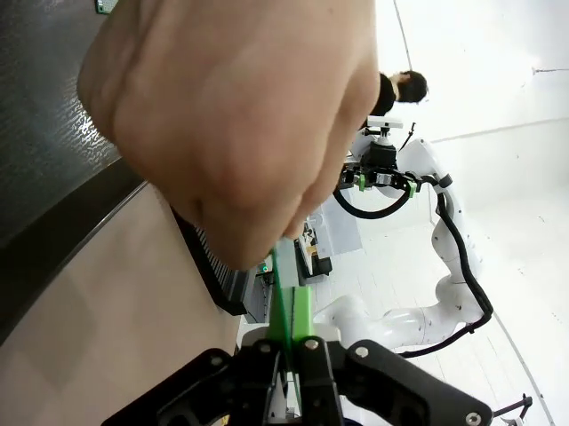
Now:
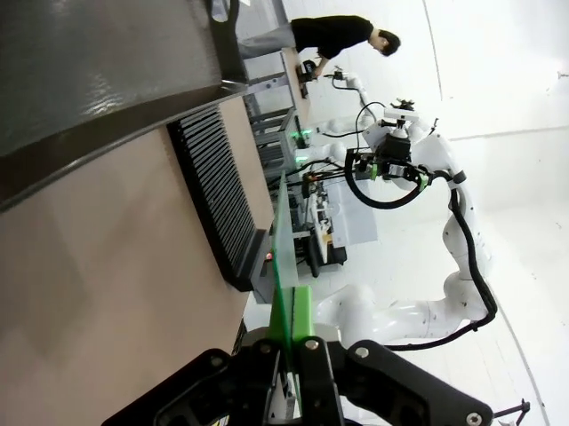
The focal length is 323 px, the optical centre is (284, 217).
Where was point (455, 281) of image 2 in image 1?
[447, 285]
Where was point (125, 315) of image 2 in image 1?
[118, 352]
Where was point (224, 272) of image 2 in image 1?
[215, 297]
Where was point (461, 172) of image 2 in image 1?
[447, 176]
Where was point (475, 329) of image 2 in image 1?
[471, 331]
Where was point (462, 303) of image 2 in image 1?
[457, 306]
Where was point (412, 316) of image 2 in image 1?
[408, 324]
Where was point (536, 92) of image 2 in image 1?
[511, 90]
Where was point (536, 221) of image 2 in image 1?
[519, 217]
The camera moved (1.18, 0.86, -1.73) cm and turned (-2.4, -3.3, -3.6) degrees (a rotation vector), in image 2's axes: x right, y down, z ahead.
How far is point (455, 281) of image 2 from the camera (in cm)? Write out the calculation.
In image 1: (447, 285)
Lens distortion: too large to triangulate
Depth by eye ≈ 79.7 cm
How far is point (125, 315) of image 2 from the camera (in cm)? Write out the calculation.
In image 1: (118, 352)
Lens distortion: too large to triangulate
Depth by eye ≈ 29.9 cm
